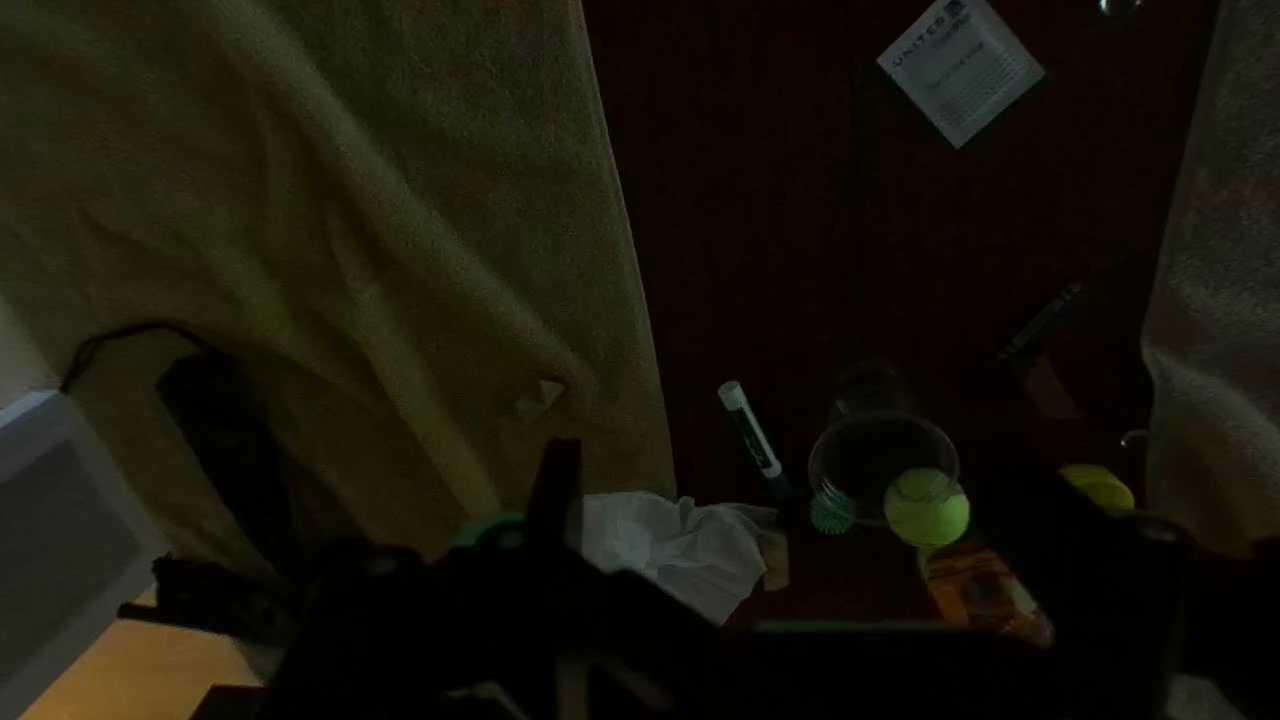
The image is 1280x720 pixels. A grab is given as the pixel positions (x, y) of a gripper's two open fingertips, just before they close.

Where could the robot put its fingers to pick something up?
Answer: [[875, 487], [958, 484]]

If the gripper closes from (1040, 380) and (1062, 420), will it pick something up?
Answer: No

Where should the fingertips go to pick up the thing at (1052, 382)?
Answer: [[1011, 396], [1073, 371]]

